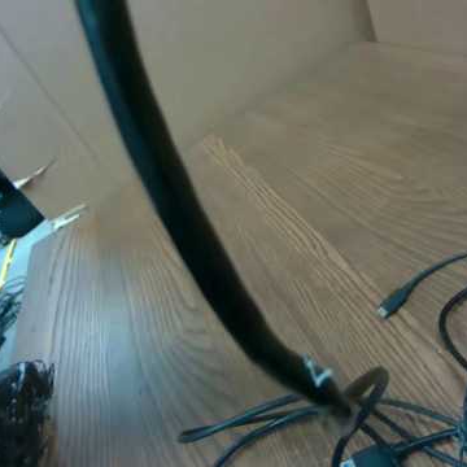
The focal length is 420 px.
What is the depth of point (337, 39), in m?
0.883
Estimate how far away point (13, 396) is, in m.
0.079
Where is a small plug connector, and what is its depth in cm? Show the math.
Pixel: (393, 302)
Opposite edges: (380, 316), (410, 286)
Size in pixels = sqrt((410 - 380)^2 + (316 - 286)^2) = 42 px
Physical size ≈ 3.8 cm
Distance = focal length * physical size / size in pixels = 420 * 3.8 / 42 = 38.0 cm
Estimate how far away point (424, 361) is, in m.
0.320
